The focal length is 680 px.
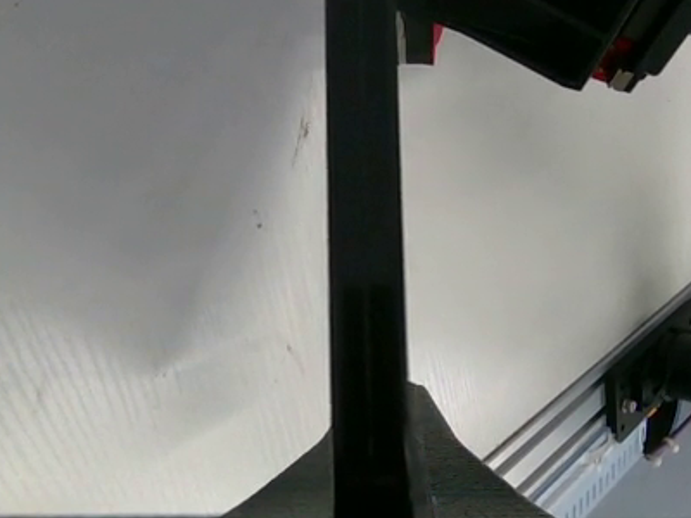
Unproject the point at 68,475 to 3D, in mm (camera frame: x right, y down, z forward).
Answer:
(-104, 81, 255)

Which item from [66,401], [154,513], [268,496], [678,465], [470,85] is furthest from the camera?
[678,465]

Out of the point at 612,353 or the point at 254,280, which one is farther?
the point at 612,353

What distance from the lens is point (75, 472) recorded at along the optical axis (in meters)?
0.257

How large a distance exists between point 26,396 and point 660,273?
1.735 feet

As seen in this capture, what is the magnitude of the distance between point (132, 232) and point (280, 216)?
69 millimetres

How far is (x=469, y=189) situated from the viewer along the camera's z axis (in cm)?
39.2

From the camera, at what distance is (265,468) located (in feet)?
1.039

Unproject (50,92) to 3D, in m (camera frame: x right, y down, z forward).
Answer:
(-0.098, -0.055, 0.238)

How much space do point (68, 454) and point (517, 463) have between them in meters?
0.316

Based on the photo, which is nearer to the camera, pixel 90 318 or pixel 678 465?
pixel 90 318

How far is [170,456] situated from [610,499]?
0.448 m

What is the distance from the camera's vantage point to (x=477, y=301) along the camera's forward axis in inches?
16.18

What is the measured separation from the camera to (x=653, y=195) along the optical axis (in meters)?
0.561

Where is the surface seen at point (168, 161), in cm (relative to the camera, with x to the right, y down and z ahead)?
(-6.7, -3.7, 26.8)

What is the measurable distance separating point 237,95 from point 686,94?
1.478 feet

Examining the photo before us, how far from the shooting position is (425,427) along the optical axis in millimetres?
110

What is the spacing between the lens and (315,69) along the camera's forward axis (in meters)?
0.310

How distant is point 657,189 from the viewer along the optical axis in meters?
0.561

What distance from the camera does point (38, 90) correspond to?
0.236m

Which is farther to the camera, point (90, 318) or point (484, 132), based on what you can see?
point (484, 132)

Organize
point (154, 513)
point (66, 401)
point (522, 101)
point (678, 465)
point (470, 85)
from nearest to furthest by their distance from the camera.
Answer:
1. point (66, 401)
2. point (154, 513)
3. point (470, 85)
4. point (522, 101)
5. point (678, 465)

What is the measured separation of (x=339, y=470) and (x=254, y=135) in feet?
0.755
